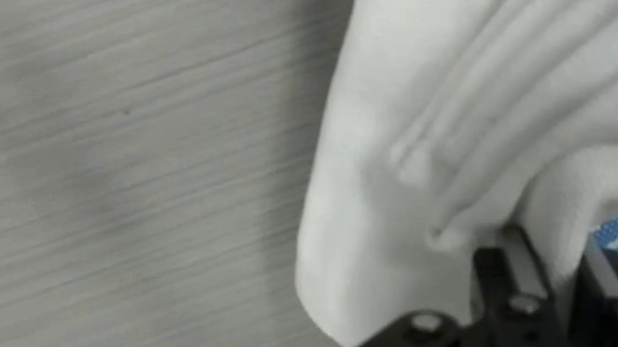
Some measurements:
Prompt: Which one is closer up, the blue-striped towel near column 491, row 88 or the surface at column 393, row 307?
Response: The blue-striped towel near column 491, row 88, I think.

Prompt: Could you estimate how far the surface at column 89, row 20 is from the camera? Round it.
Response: The depth is 20 cm.

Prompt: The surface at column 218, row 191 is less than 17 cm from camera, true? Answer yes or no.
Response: No

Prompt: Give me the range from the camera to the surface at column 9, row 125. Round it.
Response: I'd estimate 21 cm.

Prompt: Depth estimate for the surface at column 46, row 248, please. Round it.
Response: Looks like 23 cm.

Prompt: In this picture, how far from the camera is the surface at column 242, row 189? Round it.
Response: 22 cm, roughly.

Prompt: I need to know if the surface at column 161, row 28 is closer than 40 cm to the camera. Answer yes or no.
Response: Yes

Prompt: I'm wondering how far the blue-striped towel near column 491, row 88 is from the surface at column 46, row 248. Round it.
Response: Roughly 15 cm.

